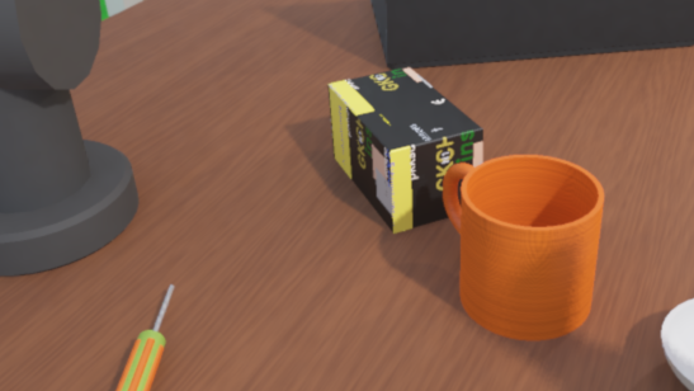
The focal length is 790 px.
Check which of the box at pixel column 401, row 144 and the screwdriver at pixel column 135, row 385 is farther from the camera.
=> box
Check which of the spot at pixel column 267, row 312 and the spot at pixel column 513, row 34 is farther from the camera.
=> spot at pixel column 513, row 34
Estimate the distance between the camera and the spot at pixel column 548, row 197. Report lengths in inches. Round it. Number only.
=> 19
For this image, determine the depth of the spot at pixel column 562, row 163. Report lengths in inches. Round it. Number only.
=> 19
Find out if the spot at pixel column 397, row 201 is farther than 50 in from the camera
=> No.
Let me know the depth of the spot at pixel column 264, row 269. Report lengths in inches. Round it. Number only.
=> 21
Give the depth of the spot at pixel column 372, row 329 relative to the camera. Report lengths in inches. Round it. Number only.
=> 19
